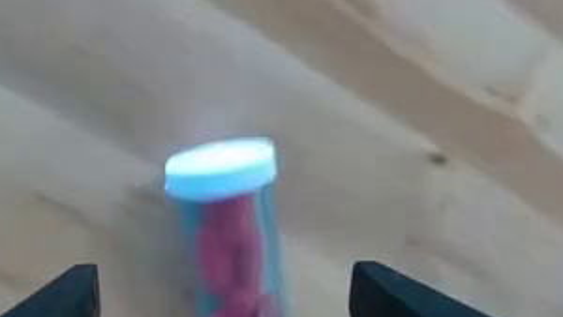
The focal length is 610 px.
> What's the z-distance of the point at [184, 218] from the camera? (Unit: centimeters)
The point at [184, 218] sits about 15 centimeters away.
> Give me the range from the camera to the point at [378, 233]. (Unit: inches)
Maybe 7 inches.
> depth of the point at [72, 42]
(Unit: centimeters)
I'd estimate 14 centimeters.
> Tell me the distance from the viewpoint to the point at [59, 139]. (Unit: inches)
The point at [59, 139] sits about 6 inches away.
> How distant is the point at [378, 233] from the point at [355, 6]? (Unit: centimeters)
Just about 6 centimeters.
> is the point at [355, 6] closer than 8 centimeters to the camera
no
